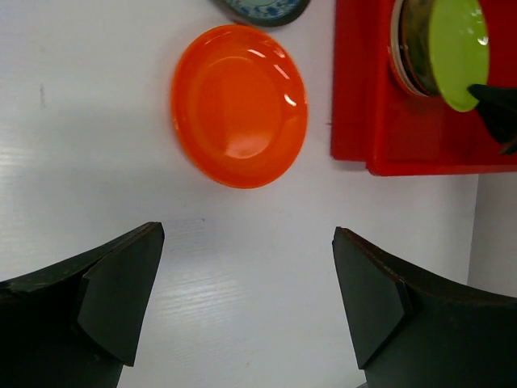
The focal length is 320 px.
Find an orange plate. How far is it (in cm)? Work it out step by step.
Location: (239, 103)
Endpoints: (225, 26), (253, 187)
Size in pixels = √((253 − 225)² + (187 − 26)²) = 163 px
Real size ≈ 14.9 cm
Depth = focal length × real size / size in pixels = 320 × 14.9 / 163 = 29.3 cm
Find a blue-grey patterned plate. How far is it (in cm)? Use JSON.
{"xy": [259, 12], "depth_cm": 30.8}
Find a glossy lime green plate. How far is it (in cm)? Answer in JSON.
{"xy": [458, 35], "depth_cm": 40.1}
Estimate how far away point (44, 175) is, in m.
0.229
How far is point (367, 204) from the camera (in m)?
0.442
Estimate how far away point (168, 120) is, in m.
0.276
